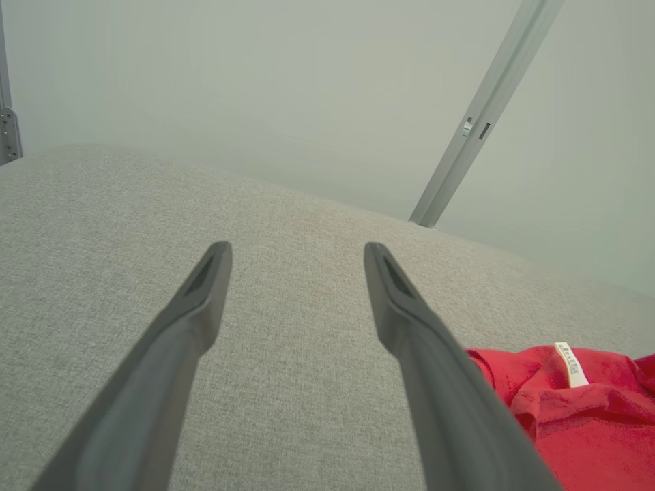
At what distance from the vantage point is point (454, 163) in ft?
2.53

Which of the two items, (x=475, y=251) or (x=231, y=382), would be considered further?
(x=475, y=251)

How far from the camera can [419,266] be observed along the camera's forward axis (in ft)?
1.25

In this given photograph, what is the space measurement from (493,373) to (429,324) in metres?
0.21

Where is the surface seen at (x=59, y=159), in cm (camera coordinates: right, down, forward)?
(-32.1, -10.4, 35.4)

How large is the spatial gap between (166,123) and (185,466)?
0.71m

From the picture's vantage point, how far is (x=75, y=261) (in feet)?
0.76

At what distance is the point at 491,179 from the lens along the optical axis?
0.80 metres

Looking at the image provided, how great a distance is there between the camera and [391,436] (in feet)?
0.70

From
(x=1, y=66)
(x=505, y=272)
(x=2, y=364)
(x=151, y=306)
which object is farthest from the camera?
(x=1, y=66)

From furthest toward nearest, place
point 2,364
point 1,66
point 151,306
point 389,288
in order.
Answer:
1. point 1,66
2. point 151,306
3. point 2,364
4. point 389,288

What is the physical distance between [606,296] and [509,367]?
1.190ft

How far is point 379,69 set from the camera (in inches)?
25.84

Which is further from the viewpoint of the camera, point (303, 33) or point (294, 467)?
point (303, 33)

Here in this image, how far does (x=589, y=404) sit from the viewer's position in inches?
10.15

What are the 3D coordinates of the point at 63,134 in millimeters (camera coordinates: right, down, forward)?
(-610, -259, 684)

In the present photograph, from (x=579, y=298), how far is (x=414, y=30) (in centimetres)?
52.3

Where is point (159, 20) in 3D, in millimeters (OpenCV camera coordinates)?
(-320, -434, 582)

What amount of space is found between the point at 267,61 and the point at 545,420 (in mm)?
679

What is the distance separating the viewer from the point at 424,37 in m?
0.63

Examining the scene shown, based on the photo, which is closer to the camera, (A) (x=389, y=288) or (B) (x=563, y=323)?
(A) (x=389, y=288)

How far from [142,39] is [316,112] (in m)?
0.38

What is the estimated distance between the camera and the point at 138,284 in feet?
0.77
